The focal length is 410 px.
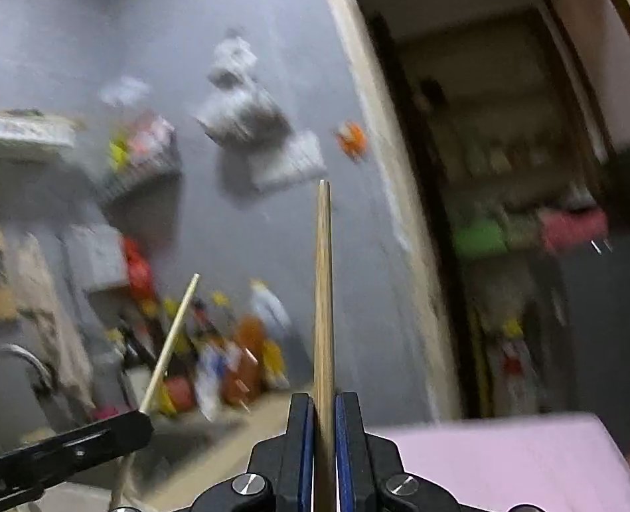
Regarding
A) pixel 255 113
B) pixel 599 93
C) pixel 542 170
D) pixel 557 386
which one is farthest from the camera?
pixel 542 170

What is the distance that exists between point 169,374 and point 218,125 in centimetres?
56.6

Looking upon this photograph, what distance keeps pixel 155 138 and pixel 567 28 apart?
6.047 feet

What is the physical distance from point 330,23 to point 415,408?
903 mm

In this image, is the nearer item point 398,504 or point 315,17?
point 398,504

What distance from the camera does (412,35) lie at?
195.7cm

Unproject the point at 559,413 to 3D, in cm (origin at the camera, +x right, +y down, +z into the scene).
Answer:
(93.1, 57.0, 125.7)

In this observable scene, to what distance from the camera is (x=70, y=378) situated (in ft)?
2.502

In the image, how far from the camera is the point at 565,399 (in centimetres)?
114.5

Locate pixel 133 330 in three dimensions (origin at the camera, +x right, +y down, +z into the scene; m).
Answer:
(-0.446, 0.174, 0.919)

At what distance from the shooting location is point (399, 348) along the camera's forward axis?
0.844 m

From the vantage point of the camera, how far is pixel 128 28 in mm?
1119

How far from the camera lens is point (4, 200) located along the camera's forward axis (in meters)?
0.761

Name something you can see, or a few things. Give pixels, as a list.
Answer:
- darker wooden chopstick [323,288]

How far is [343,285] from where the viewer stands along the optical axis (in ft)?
2.891

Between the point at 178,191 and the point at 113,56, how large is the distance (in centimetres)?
61.4

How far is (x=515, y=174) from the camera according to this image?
1.864 m

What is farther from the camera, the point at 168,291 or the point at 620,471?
the point at 168,291
